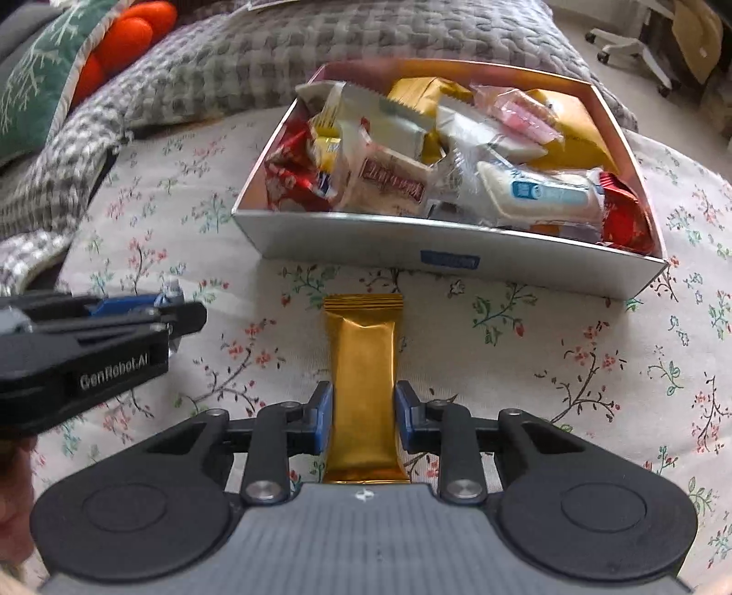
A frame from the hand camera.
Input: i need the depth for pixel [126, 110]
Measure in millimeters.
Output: 293 mm.
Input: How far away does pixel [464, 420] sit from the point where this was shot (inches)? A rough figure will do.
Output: 3 in.
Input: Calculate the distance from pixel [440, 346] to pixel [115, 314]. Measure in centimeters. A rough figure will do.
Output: 18 cm.
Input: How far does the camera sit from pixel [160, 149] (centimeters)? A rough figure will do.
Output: 30 cm.
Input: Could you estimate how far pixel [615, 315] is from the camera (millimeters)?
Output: 164 mm.
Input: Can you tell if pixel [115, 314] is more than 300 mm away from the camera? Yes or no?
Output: No.
